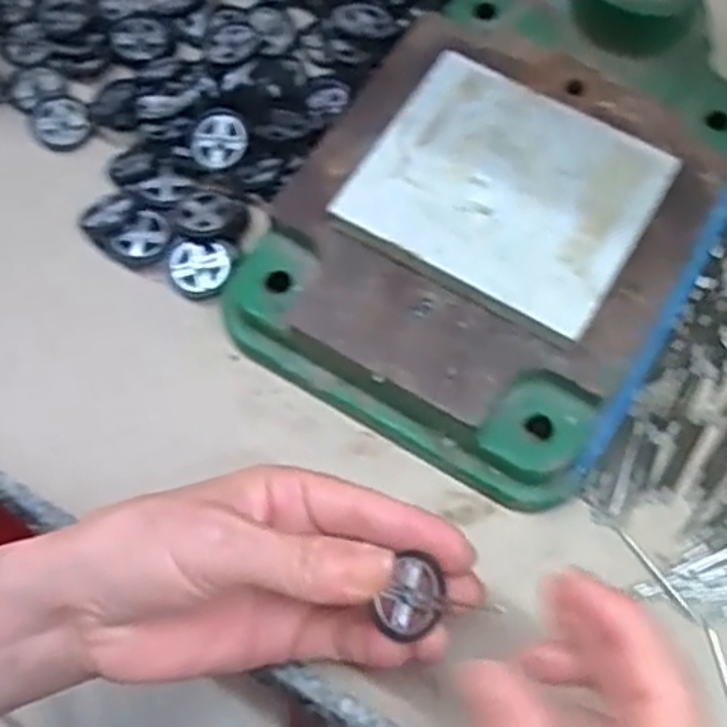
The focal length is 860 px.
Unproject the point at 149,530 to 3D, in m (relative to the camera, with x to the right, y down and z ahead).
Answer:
(-0.066, 0.053, 0.273)

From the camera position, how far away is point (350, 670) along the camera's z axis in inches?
12.28

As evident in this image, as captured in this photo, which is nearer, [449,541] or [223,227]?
[449,541]

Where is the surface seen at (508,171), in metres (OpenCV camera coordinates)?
(0.057, -0.075, 0.334)

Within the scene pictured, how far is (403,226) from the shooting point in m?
0.33

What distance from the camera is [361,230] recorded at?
1.077 ft

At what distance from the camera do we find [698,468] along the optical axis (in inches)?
13.20

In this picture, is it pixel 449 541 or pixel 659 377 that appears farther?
pixel 659 377

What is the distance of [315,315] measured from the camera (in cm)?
32.8

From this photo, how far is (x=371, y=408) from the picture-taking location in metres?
0.34

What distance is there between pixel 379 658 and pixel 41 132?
0.29m

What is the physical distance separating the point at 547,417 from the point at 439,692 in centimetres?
10.8

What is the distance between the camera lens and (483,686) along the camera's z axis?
22.4 cm

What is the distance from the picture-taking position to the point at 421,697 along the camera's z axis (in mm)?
306

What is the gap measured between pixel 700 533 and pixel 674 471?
0.087 feet

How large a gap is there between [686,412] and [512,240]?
4.12 inches

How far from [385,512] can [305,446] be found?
7.7 cm

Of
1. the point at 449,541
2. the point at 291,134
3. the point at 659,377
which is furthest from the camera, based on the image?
the point at 291,134

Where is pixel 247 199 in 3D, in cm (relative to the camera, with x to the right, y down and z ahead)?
(-5.1, -7.3, 38.7)

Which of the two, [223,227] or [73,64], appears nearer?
[223,227]

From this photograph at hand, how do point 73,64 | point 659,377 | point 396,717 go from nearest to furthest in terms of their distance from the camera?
point 396,717, point 659,377, point 73,64

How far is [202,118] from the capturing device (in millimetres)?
391

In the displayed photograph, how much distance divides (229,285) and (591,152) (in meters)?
0.16
